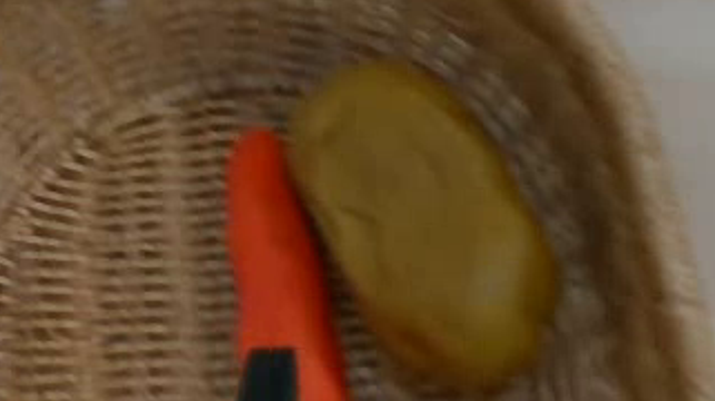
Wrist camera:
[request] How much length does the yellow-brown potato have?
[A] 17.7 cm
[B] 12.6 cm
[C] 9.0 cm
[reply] C
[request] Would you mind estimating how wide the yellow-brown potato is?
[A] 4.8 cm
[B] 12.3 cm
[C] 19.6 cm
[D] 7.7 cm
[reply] A
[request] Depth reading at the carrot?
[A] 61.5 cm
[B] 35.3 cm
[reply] B
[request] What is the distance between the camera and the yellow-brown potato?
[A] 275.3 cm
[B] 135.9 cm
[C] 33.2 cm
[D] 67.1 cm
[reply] C
